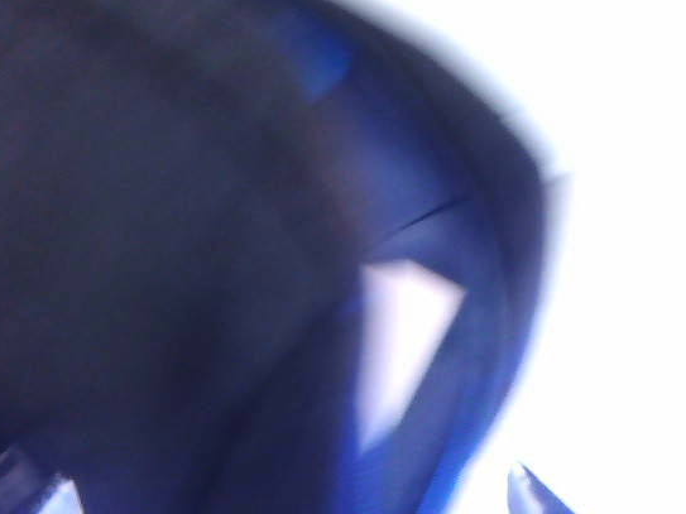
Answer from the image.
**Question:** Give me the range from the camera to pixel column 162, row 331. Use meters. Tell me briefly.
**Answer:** Maybe 0.214 metres.

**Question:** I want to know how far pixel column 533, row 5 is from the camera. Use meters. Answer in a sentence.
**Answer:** That's 0.329 metres.

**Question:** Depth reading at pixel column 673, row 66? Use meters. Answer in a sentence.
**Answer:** I'd estimate 0.302 metres.

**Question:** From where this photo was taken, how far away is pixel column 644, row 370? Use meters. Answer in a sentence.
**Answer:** Pixel column 644, row 370 sits about 0.308 metres away.

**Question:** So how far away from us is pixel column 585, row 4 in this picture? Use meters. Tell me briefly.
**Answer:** 0.323 metres or so.

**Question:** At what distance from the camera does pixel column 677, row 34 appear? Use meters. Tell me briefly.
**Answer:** Roughly 0.307 metres.

